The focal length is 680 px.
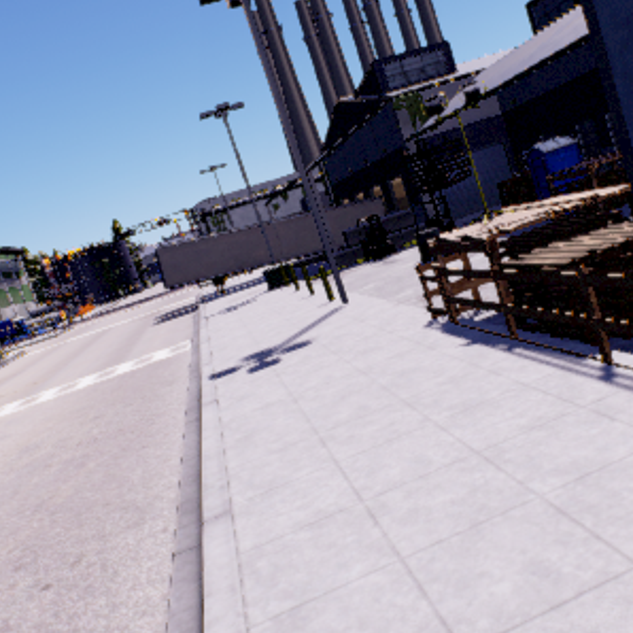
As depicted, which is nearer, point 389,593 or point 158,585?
point 389,593

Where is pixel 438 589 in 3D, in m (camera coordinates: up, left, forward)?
(-1.91, -0.87, 4.78)

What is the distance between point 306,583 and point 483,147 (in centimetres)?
3627

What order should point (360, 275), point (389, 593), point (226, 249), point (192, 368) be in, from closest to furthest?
1. point (389, 593)
2. point (192, 368)
3. point (360, 275)
4. point (226, 249)

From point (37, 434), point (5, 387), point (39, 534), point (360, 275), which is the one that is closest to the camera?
point (39, 534)

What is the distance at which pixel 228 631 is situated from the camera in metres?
5.21

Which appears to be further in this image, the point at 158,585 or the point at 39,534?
the point at 39,534

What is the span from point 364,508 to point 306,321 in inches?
538

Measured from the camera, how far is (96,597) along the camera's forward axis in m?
7.34

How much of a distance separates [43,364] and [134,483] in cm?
3309

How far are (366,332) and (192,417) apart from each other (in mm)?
4185

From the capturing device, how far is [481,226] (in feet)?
40.3

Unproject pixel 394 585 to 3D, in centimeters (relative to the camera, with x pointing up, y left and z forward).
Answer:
(-198, -59, 504)

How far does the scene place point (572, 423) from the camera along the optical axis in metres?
6.65

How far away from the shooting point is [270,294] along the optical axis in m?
33.6

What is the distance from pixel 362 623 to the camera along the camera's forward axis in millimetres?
4730

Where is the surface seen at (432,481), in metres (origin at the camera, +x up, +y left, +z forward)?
(-1.58, -1.13, 6.52)

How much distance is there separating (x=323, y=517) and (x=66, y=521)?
5.24 metres

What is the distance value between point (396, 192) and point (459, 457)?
38.2 metres

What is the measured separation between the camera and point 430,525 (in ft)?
18.7

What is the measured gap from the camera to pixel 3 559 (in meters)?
9.56

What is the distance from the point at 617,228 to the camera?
10193 mm

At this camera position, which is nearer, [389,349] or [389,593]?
[389,593]
